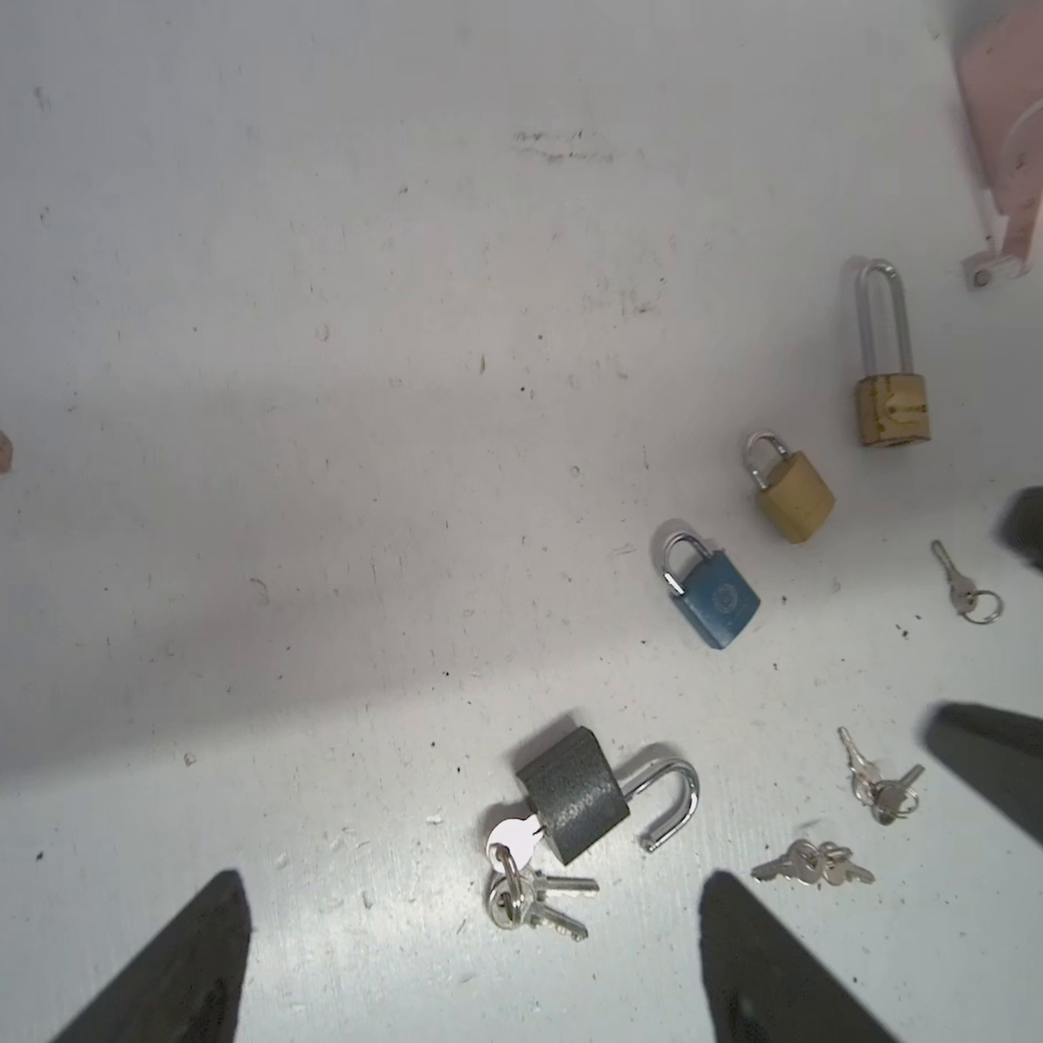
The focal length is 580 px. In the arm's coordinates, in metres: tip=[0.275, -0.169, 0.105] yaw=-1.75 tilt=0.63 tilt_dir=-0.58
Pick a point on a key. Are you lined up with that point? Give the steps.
Key: pixel (512, 835)
Where the gripper would land if it went straight down: (377, 781)
Gap right in the image: about 0.044 m
Gap up in the image: about -0.018 m
Image right, in the arm's axes = (cos(yaw), sin(yaw)) = (cos(-1.75), sin(-1.75)) = (-0.178, -0.984)
Image up, in the arm's axes = (-sin(yaw), cos(yaw)) = (0.984, -0.178)
Move = gap right * image right + gap up * image up = 0.044 * (-0.178, -0.984) + (-0.018) * (0.984, -0.178) = (-0.026, -0.040) m
Goal = tip + move = (0.275, -0.169) + (-0.026, -0.040) = (0.249, -0.209) m
Distance to move = sqrt((-0.026)^2 + (-0.040)^2) = 0.048 m
Lined up (within 0.02 m)? 0.048 >= 0.02, so no
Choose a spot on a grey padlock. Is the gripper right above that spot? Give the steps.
Grey padlock: pixel (574, 796)
Where the gripper would land if it went straight down: (377, 781)
Gap right in the image: about 0.061 m
Gap up in the image: about -0.005 m
Image right, in the arm's axes = (cos(yaw), sin(yaw)) = (cos(-1.75), sin(-1.75)) = (-0.178, -0.984)
Image up, in the arm's axes = (-sin(yaw), cos(yaw)) = (0.984, -0.178)
Move = gap right * image right + gap up * image up = 0.061 * (-0.178, -0.984) + (-0.005) * (0.984, -0.178) = (-0.016, -0.059) m
Goal = tip + move = (0.275, -0.169) + (-0.016, -0.059) = (0.259, -0.228) m
Distance to move = sqrt((-0.016)^2 + (-0.059)^2) = 0.061 m
Lined up (within 0.02 m)? 0.061 >= 0.02, so no
